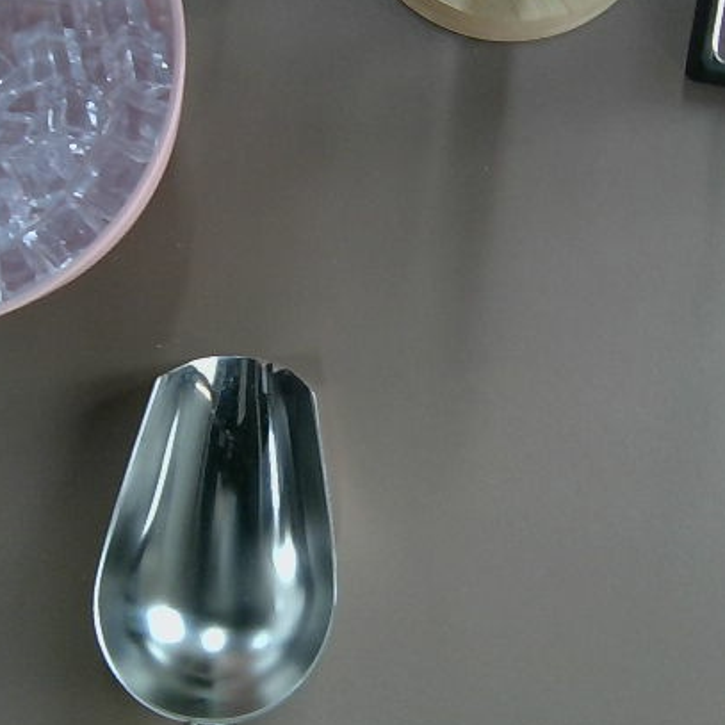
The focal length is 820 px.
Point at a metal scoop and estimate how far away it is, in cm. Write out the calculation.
Position in the image: (214, 592)
Endpoints: (102, 552), (332, 552)
Size in pixels = 332 − 102 = 230 px
Real size ≈ 9.4 cm
Depth = focal length × real size / size in pixels = 820 × 9.4 / 230 = 33.5 cm
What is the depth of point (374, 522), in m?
0.37
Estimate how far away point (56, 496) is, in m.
0.37
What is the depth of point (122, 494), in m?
0.34
